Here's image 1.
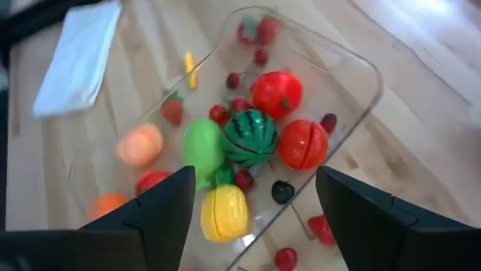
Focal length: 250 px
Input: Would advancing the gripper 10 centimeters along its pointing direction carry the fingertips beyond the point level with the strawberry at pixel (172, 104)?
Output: No
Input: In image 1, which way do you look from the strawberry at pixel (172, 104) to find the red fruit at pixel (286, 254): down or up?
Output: Down
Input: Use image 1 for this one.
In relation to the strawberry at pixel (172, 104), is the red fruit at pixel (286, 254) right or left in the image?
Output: Right
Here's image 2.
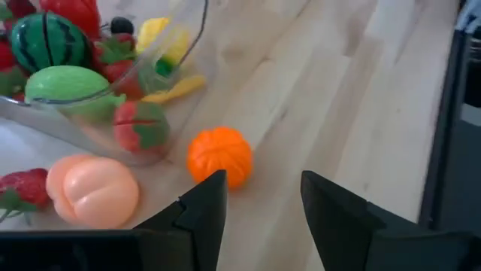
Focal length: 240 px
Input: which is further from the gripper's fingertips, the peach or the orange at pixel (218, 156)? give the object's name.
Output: The peach
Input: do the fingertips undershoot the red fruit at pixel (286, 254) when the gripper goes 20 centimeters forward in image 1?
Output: No
